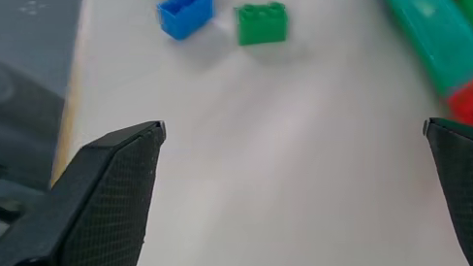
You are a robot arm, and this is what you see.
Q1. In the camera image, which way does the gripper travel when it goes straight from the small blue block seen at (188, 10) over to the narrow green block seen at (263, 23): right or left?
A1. right

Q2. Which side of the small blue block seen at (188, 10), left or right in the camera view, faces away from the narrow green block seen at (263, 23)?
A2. left

